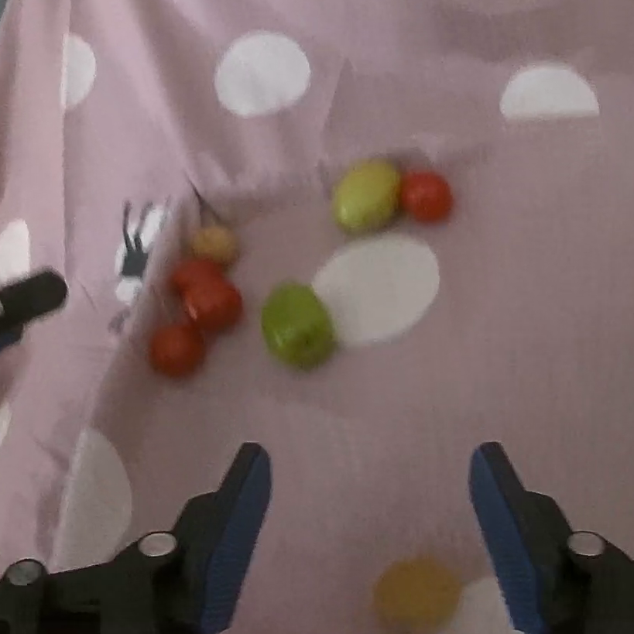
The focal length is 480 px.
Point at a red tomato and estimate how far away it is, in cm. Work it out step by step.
Position in the image: (423, 191)
Opposite edges: (400, 197), (452, 197)
Span in pixels = 452 − 400 = 52 px
Real span ≈ 2.8 cm
Distance from the camera = focal length × real span ÷ span in pixels = 480 × 2.8 ÷ 52 = 25.8 cm
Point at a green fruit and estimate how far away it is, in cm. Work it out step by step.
Position in the image: (298, 331)
Opposite edges: (264, 339), (328, 312)
Span in pixels = √((328 − 264)² + (339 − 312)²) = 69 px
Real span ≈ 3.1 cm
Distance from the camera = focal length × real span ÷ span in pixels = 480 × 3.1 ÷ 69 = 21.6 cm
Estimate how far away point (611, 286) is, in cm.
18.9
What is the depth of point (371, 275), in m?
0.248
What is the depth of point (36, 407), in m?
0.264
